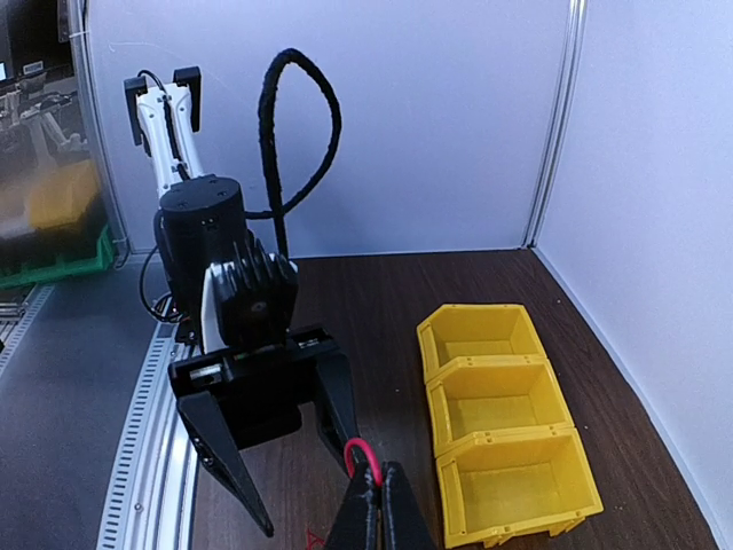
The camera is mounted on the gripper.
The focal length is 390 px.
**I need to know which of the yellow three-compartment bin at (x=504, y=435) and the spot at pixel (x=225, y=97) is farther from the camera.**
The spot at pixel (x=225, y=97).

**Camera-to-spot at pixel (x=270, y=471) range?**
Roughly 44.6 cm.

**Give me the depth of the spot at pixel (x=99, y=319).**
Roughly 63.3 cm.

